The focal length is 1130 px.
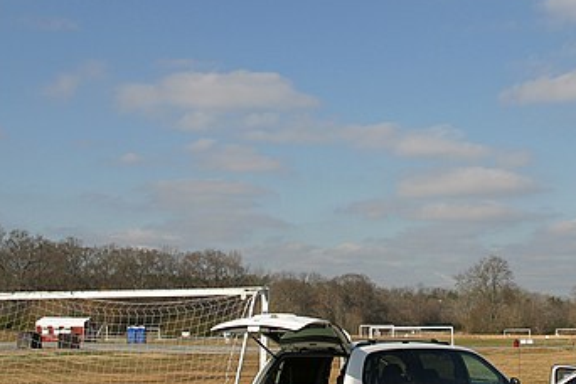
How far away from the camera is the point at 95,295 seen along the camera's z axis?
15562 millimetres

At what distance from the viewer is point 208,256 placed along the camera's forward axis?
66.8 m

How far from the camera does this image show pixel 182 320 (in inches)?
796

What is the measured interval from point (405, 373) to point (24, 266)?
51741 millimetres

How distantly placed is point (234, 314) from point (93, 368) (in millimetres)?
19684

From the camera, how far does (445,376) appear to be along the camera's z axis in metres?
14.3

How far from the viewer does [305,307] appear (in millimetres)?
74797

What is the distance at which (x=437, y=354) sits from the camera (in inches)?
569

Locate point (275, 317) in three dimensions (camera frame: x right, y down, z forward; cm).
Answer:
(-15, 154, 1399)

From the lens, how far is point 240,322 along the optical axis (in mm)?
13786

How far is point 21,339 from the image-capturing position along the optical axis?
31.7 meters

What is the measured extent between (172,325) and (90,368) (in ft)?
48.1

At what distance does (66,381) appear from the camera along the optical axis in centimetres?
3338

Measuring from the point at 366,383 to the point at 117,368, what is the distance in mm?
24199

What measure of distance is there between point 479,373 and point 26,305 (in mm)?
9458

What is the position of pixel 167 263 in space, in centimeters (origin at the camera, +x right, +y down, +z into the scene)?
(-614, 369, 5907)

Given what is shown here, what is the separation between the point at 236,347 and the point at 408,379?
3622mm

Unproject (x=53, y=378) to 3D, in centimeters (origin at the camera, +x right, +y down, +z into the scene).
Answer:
(-675, 539, 3354)
